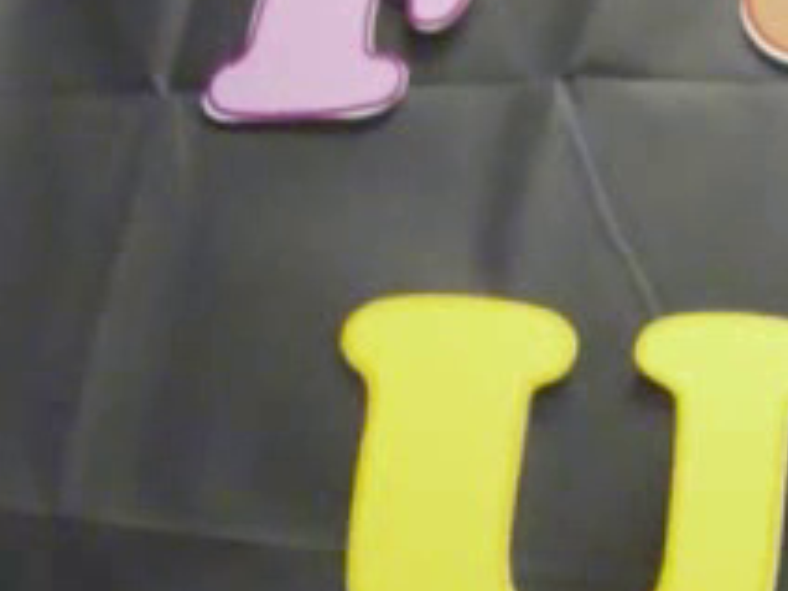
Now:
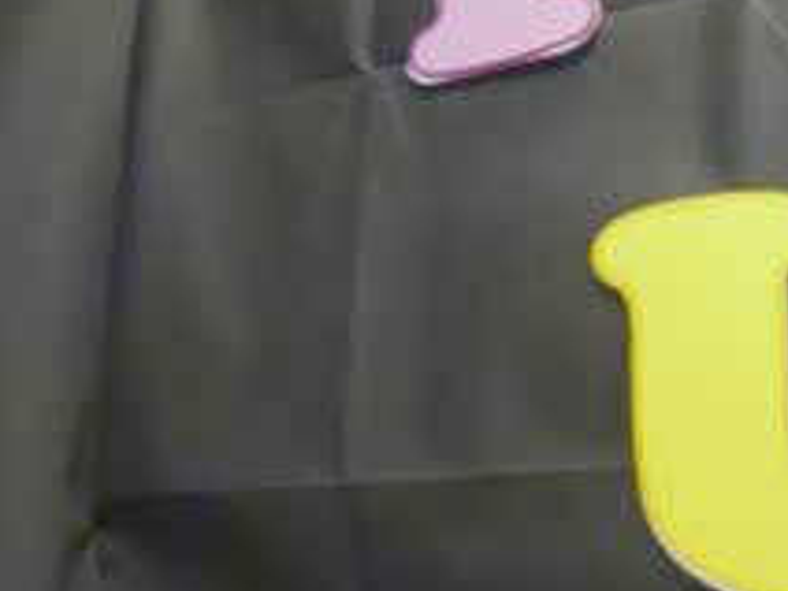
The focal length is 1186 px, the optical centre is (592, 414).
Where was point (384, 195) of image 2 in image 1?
[151, 226]
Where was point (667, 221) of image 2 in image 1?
[423, 314]
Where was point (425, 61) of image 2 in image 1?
[222, 96]
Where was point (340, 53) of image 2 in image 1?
[140, 70]
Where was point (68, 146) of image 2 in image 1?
out of view
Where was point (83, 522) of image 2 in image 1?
out of view
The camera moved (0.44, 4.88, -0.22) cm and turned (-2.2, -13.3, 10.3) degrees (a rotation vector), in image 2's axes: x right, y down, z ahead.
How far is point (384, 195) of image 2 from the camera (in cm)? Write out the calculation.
Match in image 1: (151, 226)
Lens distortion: too large to triangulate
Estimated depth ≈ 98.6 cm
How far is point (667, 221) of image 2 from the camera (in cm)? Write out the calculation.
Match in image 1: (423, 314)
Lens distortion: too large to triangulate
Estimated depth ≈ 87.2 cm
